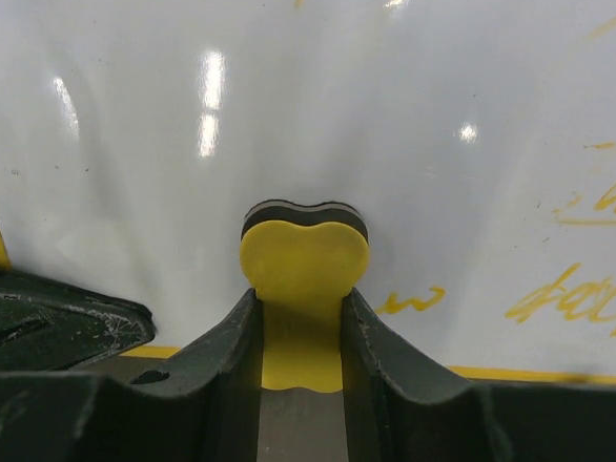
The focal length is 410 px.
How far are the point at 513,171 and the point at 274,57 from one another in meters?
0.09

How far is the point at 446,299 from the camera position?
6.37 inches

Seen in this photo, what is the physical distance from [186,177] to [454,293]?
109 mm

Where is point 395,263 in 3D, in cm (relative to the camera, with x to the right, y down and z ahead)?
(3.3, 1.2, 15.4)

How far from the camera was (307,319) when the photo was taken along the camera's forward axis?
13.1cm

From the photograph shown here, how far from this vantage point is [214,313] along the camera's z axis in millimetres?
160

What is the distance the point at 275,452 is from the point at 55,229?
0.450 feet

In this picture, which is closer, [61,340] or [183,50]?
[183,50]

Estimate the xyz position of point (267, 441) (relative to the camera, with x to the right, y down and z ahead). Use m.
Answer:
(-0.019, 0.100, 0.193)

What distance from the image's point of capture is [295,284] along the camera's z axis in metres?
0.13

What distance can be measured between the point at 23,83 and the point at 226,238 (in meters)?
0.08

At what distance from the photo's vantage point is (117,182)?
5.45 inches

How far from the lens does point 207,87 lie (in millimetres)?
123

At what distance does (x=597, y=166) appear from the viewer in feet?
0.44

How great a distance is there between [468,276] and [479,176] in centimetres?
4.0

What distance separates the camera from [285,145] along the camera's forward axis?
0.434 feet

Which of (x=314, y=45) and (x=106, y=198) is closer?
(x=314, y=45)

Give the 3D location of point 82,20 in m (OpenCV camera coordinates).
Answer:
(-0.063, -0.059, 0.116)

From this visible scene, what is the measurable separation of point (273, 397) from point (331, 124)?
13.2 cm

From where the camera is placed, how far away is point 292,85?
126 millimetres

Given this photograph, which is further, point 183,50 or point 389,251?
point 389,251
